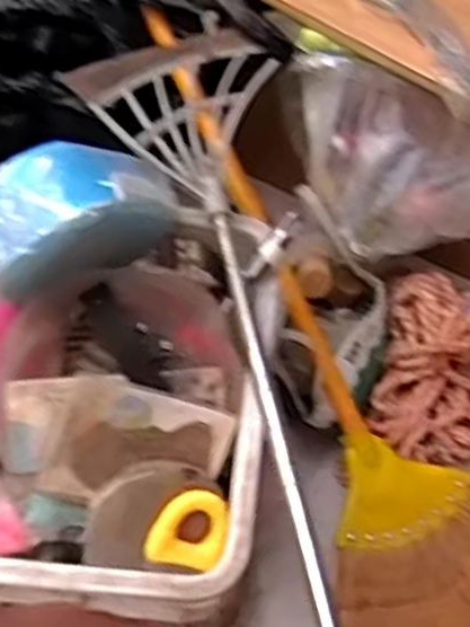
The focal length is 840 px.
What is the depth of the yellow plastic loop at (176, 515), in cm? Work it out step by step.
Opposite edges: (147, 532), (227, 531)
Physical span ≈ 6.8 cm
Span in pixels = √((227 - 147)² + (532 - 531)²) = 80 px
Depth = focal length · physical span / span in pixels = 840 · 6.8 / 80 = 71.4 cm
